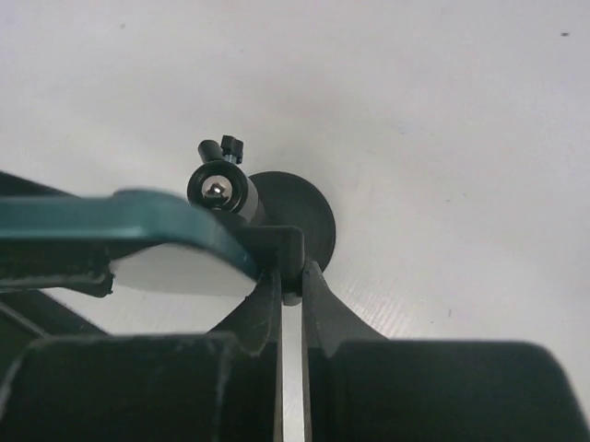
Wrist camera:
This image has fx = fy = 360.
> What distance separates point (500, 117) from the phone stand at pixel (309, 221), in millimetres? Format: JSON
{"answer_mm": 216}
> Measure point (72, 148) to point (6, 298), straight line. Give it in millimetres. Format: JSON
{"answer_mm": 156}
> How far does the camera sit from the phone stand at pixel (309, 221), in millimetres? Format: JSON
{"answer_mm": 309}
> Relative to the camera, is point (540, 407) nearer than point (123, 321)? Format: JSON
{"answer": true}
